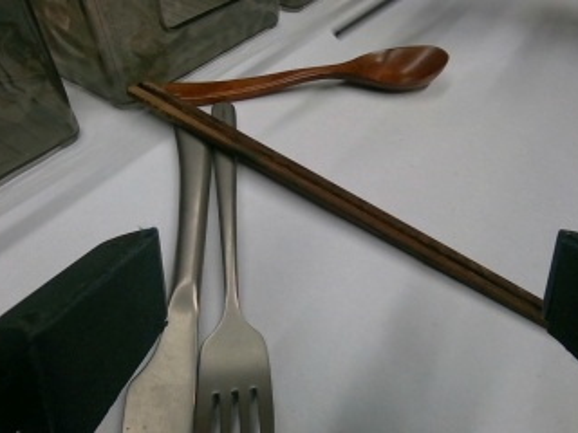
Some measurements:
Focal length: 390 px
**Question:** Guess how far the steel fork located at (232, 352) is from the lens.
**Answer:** 13.7 centimeters

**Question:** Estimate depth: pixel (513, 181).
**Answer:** 20.5 centimeters

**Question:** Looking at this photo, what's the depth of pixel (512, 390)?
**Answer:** 13.4 centimeters

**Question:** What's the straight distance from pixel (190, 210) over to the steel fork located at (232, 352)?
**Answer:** 6.4 centimeters

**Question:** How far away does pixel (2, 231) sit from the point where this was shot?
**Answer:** 16.6 centimeters

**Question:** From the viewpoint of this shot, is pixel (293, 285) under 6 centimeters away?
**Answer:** no

